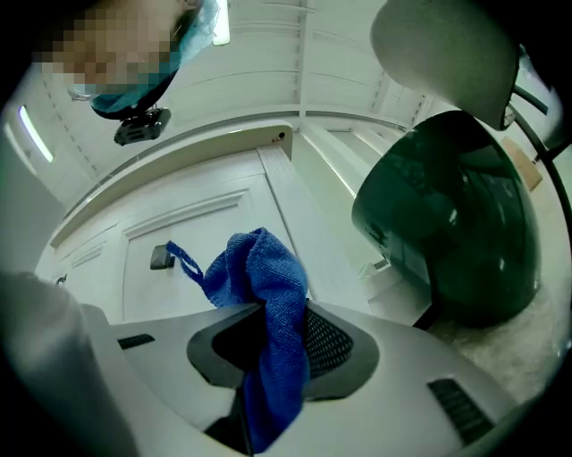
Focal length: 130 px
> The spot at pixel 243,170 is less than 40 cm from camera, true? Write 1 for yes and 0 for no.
1
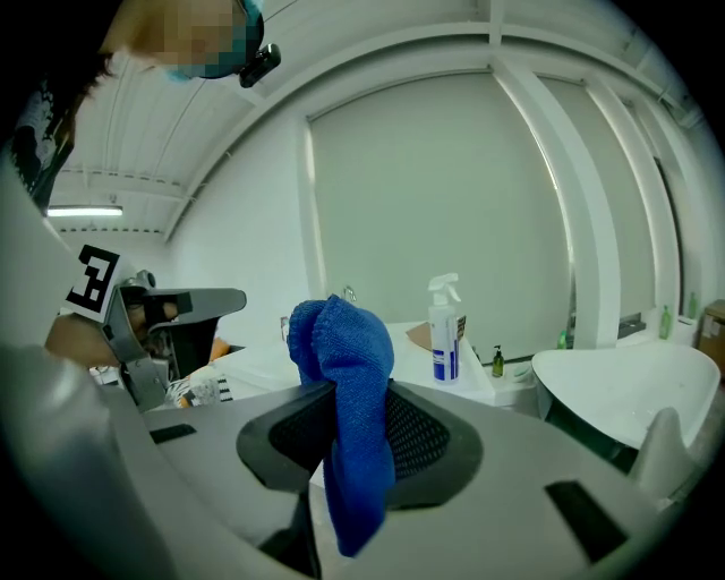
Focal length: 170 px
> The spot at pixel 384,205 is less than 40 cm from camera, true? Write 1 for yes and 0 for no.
0
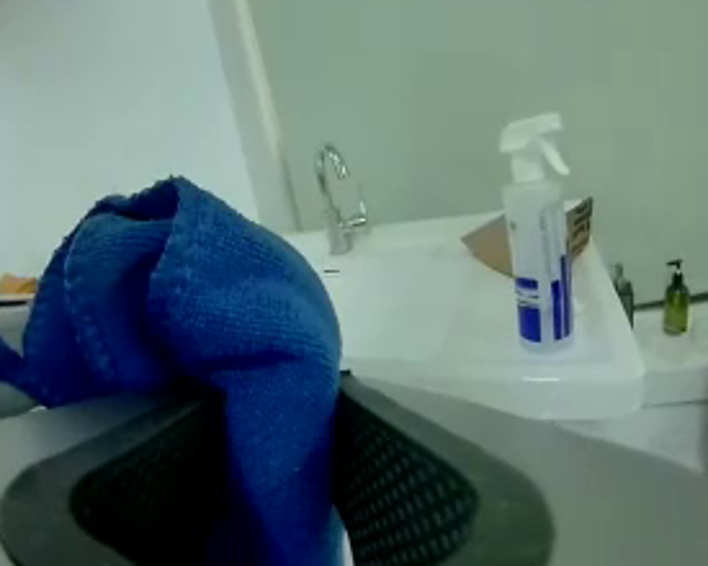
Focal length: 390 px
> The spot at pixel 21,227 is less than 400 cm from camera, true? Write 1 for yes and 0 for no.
1
